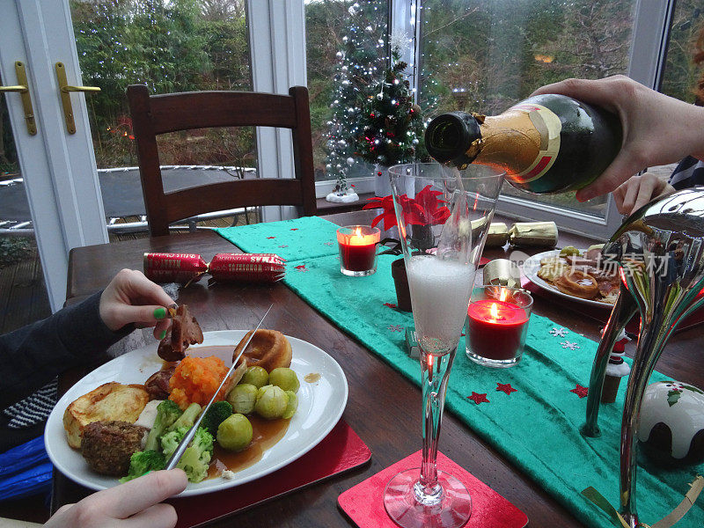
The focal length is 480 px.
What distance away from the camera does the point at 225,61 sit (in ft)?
8.34

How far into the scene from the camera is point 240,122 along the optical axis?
5.22 feet

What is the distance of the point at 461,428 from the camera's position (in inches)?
22.7

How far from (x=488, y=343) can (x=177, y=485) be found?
0.46 meters

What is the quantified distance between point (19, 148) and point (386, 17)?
2177 mm

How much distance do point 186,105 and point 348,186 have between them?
1.74 meters

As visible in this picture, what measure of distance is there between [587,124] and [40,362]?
902 mm

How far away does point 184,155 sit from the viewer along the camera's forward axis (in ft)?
8.25

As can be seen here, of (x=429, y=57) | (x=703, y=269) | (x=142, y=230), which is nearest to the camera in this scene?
(x=703, y=269)

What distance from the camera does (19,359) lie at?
811mm

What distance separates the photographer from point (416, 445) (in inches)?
21.5

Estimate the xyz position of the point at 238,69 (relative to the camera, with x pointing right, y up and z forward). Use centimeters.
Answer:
(-60, 104, 259)

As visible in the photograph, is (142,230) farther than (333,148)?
No

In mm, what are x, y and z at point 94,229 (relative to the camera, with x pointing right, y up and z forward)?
(-1271, 172, 2391)

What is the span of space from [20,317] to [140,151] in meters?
1.38

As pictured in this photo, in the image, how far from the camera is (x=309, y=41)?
9.05 ft

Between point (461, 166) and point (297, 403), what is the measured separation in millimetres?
345

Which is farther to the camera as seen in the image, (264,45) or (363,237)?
(264,45)

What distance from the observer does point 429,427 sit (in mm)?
462

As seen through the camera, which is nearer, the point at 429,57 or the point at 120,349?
the point at 120,349

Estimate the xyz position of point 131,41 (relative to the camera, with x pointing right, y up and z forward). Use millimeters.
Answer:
(-1046, 1055, 2297)

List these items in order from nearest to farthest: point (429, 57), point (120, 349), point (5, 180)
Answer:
point (120, 349)
point (5, 180)
point (429, 57)

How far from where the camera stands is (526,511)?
46 centimetres
